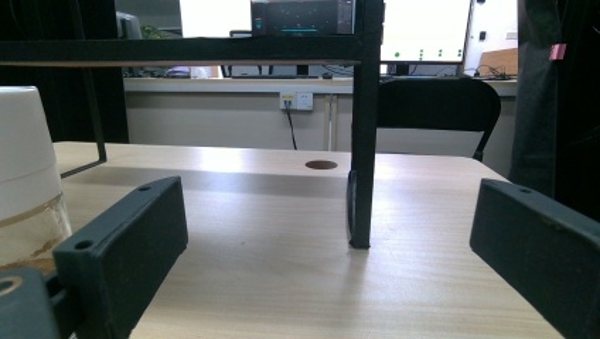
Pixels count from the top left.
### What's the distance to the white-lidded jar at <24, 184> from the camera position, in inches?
The white-lidded jar at <24, 184> appears at a camera distance of 5.7 in.

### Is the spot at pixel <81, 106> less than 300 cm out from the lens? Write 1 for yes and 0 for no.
1

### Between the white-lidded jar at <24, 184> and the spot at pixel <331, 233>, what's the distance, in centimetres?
From the white-lidded jar at <24, 184> to the spot at pixel <331, 233> it is 23.4 cm.

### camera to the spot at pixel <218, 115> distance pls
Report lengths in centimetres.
From the lens, the spot at pixel <218, 115> is about 166.4 cm away.

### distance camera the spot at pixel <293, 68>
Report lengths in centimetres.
From the lens, the spot at pixel <293, 68> is about 202.1 cm away.

